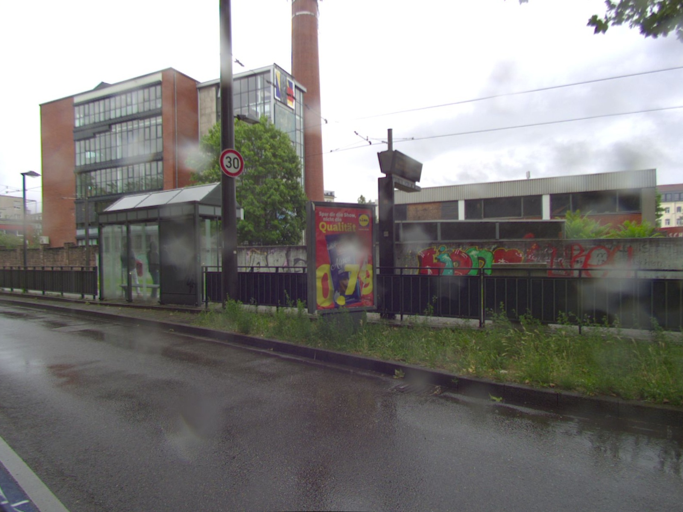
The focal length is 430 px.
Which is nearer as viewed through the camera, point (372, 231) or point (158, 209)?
point (372, 231)

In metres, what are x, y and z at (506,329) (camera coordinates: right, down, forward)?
(2.62, 1.15, 6.94)

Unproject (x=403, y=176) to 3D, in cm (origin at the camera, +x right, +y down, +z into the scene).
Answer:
(126, -158, 871)

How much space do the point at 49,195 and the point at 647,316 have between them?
5247 cm

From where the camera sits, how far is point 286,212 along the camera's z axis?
3564cm

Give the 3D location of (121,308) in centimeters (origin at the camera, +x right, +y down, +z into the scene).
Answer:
(-598, 139, 1131)

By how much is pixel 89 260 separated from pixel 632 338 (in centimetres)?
3189

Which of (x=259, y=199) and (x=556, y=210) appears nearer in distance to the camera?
(x=556, y=210)

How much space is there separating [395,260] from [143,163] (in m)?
37.0

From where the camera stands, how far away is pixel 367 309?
22.4 ft

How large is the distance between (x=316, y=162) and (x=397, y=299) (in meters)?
2.83

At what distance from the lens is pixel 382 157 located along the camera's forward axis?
27.1 ft

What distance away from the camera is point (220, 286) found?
9.99 metres

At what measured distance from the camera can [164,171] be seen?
37503mm

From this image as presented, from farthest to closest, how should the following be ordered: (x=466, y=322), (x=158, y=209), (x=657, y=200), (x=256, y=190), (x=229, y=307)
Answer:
(x=256, y=190) > (x=657, y=200) > (x=158, y=209) > (x=229, y=307) > (x=466, y=322)

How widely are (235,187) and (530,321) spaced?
2719cm

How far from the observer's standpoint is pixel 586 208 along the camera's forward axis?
21546mm

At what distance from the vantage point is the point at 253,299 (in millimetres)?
9468

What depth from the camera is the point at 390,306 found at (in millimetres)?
8019

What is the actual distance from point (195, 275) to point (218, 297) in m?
0.88

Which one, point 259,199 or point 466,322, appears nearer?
point 466,322

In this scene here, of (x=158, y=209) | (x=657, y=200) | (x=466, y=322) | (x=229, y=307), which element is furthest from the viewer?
(x=657, y=200)

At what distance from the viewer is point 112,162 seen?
40142 mm
